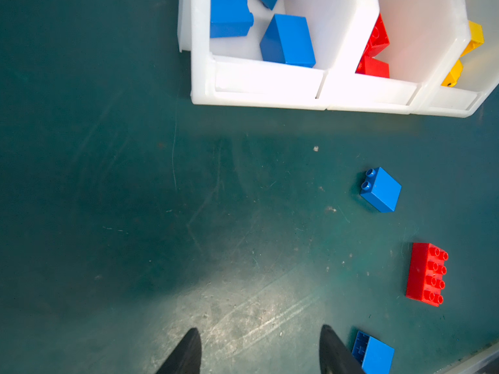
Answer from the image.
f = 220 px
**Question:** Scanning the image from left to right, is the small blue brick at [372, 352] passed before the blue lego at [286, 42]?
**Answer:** No

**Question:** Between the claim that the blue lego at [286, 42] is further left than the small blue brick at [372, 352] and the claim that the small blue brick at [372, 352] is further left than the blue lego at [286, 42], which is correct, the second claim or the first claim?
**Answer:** The first claim

